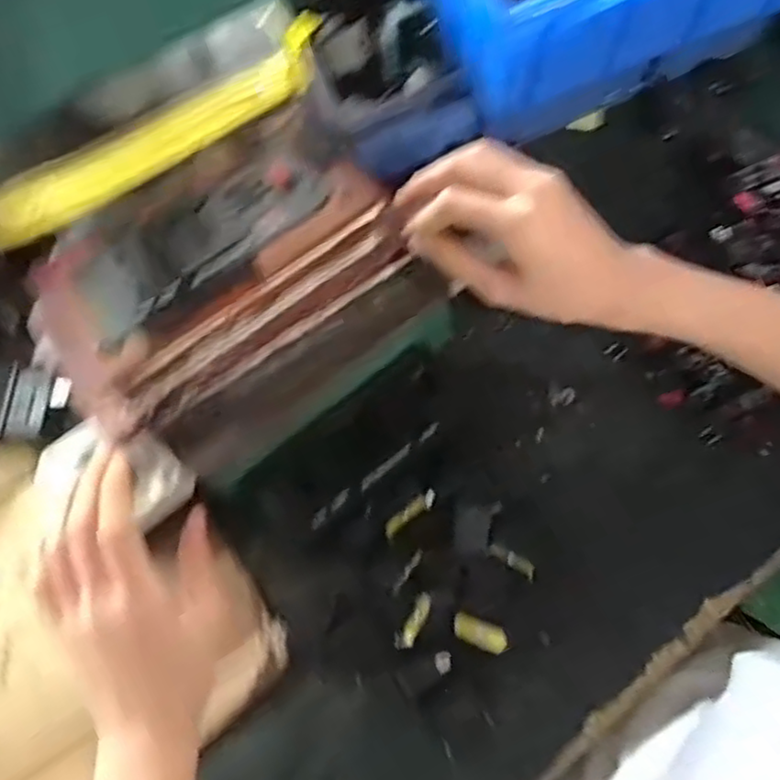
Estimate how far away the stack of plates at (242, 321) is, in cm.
39.5
